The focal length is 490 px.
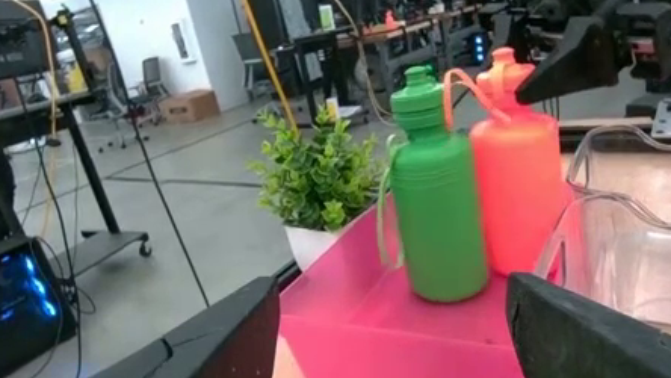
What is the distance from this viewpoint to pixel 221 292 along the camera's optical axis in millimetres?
2145

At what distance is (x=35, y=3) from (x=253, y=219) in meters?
1.509

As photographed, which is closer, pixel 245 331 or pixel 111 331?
pixel 245 331

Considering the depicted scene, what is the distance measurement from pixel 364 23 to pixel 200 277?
104.78 inches

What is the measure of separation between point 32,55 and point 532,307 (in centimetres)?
280.4

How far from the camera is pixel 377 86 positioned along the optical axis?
4.380m

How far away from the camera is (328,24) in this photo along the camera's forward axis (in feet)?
12.907

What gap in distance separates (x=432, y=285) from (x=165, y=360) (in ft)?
1.197

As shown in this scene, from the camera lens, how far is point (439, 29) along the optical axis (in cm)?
468.2

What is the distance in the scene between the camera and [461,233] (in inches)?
15.51

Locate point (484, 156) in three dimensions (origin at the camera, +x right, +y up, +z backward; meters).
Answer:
(0.121, 0.026, -0.395)

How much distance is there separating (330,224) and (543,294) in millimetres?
365

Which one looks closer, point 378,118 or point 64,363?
point 64,363

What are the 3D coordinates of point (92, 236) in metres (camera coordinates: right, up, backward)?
(-1.393, -0.275, -2.822)

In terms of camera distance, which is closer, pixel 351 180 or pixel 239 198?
pixel 351 180

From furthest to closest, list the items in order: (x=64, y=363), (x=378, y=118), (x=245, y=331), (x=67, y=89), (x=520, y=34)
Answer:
(x=378, y=118), (x=67, y=89), (x=64, y=363), (x=520, y=34), (x=245, y=331)

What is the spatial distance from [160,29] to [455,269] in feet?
19.586

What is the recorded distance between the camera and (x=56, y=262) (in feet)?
8.301

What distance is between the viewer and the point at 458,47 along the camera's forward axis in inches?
190.60

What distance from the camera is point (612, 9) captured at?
380 mm

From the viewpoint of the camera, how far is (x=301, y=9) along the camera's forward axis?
4156 millimetres

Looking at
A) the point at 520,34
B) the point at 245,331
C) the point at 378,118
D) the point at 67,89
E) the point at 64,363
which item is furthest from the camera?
the point at 378,118

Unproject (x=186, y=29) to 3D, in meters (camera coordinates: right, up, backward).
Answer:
(-1.686, 1.806, -5.632)
